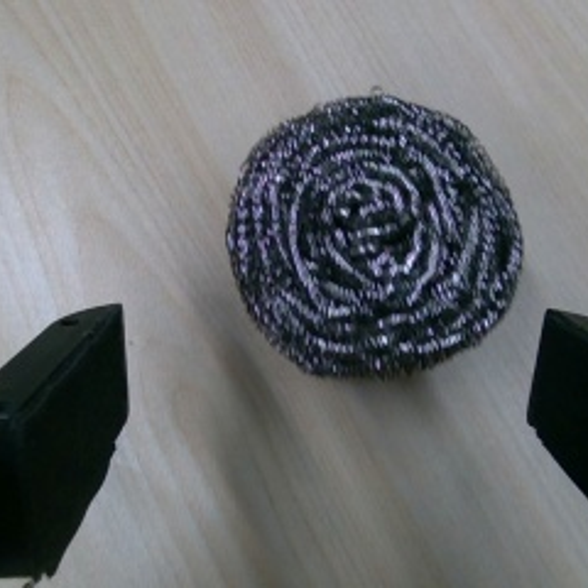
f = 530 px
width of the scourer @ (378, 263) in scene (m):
0.055
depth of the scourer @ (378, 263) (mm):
96
